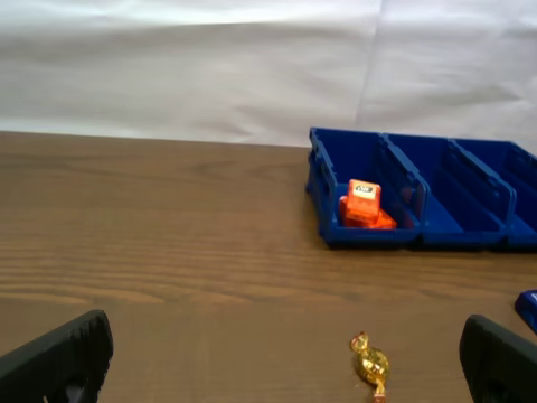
1. how far ahead along the gripper direction is the blue tray located at x=473, y=196
Give it in cm.
Approximately 34 centimetres.
2. In the photo, does the blue tray located at x=473, y=196 appear to the left of the hand?
No.
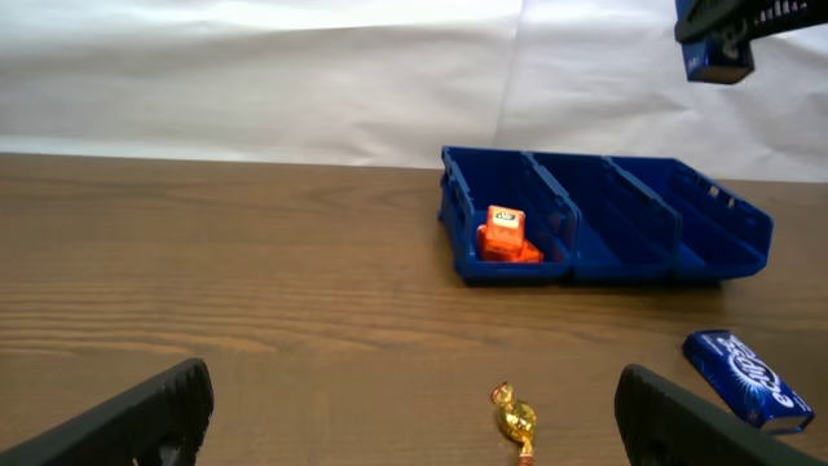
3. how far ahead along the gripper direction is the blue pack located at x=752, y=388
Give it in cm.
Approximately 15 centimetres.
4. In the photo, does the blue pack located at x=752, y=388 appear to the left of the hand?
No.
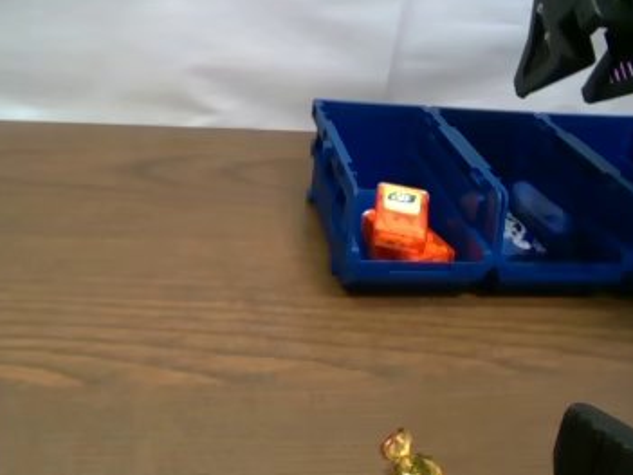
5. how far ahead along the gripper direction is the blue tray located at x=581, y=203
Give it in cm.
Approximately 34 centimetres.
6. In the photo, does the blue tray located at x=581, y=203 appear to the left of the hand?
No.
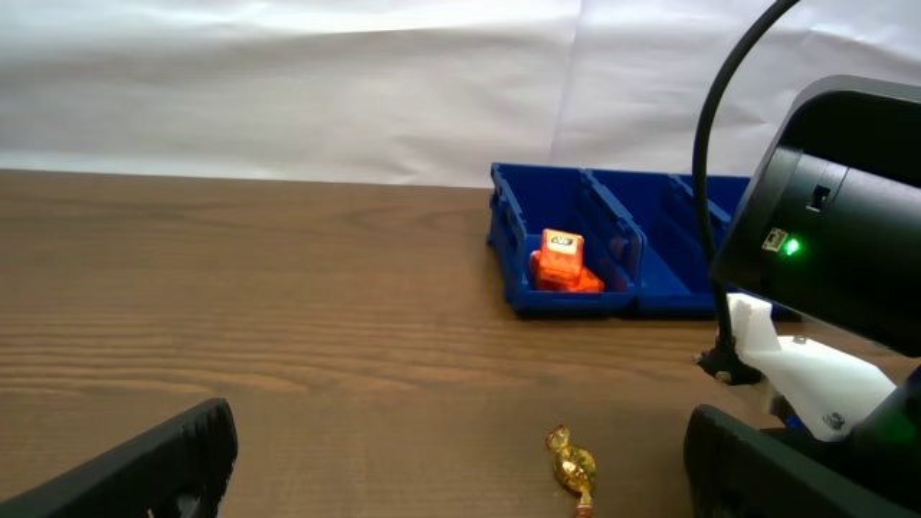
7. how far ahead along the gripper direction is the blue tray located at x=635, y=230
Give it in cm.
Approximately 28 centimetres.
8. In the photo, does the blue tray appear to the left of the hand?
No.
